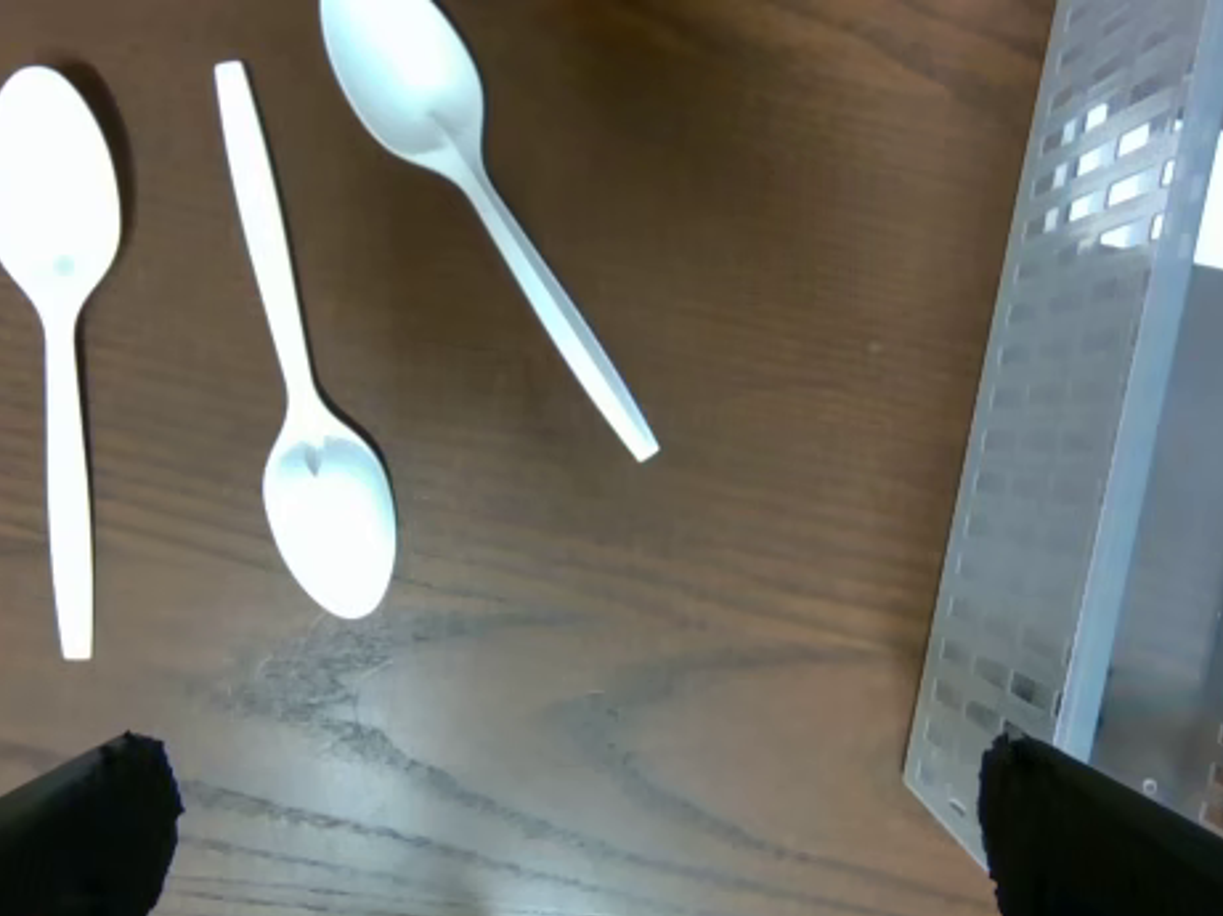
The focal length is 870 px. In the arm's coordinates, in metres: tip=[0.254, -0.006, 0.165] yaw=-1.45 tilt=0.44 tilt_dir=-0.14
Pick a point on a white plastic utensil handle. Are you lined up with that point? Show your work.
White plastic utensil handle: at (64, 412)
Where the gripper would land: (499, 568)
Offset right in the image ~ -0.128 m
Offset up in the image ~ 0.048 m
Image right, in the arm's axes = (cos(yaw), sin(yaw)) = (cos(-1.45), sin(-1.45)) = (0.121, -0.993)
Image up, in the arm's axes = (-sin(yaw), cos(yaw)) = (0.993, 0.121)
Move = offset right * image right + offset up * image up = -0.128 * (0.121, -0.993) + 0.048 * (0.993, 0.121) = (0.032, 0.133) m
Goal = tip + move = (0.254, -0.006) + (0.032, 0.133) = (0.286, 0.127) m
Length of the move = sqrt(0.032**2 + 0.133**2) = 0.137 m
Lined up (within 0.02 m)? 0.137 >= 0.02, so no
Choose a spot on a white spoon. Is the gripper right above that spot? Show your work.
White spoon: at (399, 57)
Where the gripper would land: (499, 568)
Offset right in the image ~ -0.031 m
Offset up in the image ~ 0.153 m
Image right, in the arm's axes = (cos(yaw), sin(yaw)) = (cos(-1.45), sin(-1.45)) = (0.121, -0.993)
Image up, in the arm's axes = (-sin(yaw), cos(yaw)) = (0.993, 0.121)
Move = offset right * image right + offset up * image up = -0.031 * (0.121, -0.993) + 0.153 * (0.993, 0.121) = (0.148, 0.049) m
Goal = tip + move = (0.254, -0.006) + (0.148, 0.049) = (0.402, 0.043) m
Length of the move = sqrt(0.148**2 + 0.049**2) = 0.156 m
Lined up (within 0.02 m)? 0.156 >= 0.02, so no
